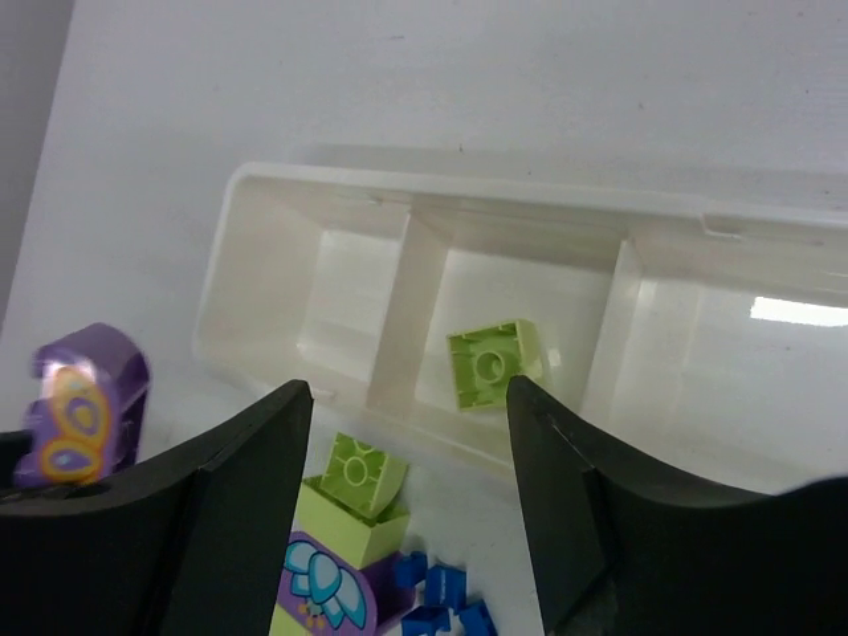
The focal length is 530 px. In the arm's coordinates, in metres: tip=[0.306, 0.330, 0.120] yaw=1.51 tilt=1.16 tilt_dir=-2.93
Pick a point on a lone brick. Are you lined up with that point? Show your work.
Lone brick: at (494, 361)
Where the gripper would land if lowered straight down: (498, 400)
Offset right in the image: about -0.002 m
Offset up in the image: about 0.016 m
Image right, in the arm's axes = (cos(yaw), sin(yaw)) = (cos(1.51), sin(1.51)) = (0.061, 0.998)
Image up, in the arm's axes = (-sin(yaw), cos(yaw)) = (-0.998, 0.061)
Move = offset right * image right + offset up * image up = -0.002 * (0.061, 0.998) + 0.016 * (-0.998, 0.061) = (-0.016, -0.001) m
New position = tip + move = (0.306, 0.330) + (-0.016, -0.001) = (0.290, 0.329) m
Length of the move = sqrt((-0.016)^2 + (-0.001)^2) = 0.016 m
Lined up (within 0.02 m)? 0.016 < 0.02, so yes
